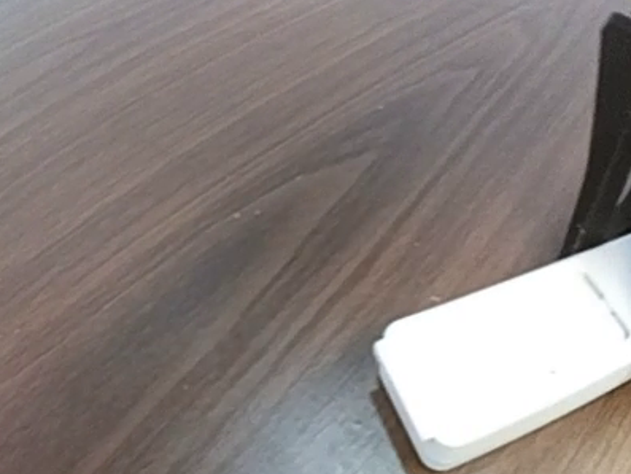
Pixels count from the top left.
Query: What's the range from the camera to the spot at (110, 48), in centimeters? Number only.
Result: 26.5
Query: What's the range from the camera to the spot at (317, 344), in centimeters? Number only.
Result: 14.7
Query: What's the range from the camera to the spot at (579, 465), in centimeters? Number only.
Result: 11.9
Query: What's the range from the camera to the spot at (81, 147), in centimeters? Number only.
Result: 21.0
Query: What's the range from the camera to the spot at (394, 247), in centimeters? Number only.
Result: 16.8
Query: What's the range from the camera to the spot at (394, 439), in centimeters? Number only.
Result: 12.8
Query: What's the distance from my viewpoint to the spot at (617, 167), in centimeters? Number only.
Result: 12.9
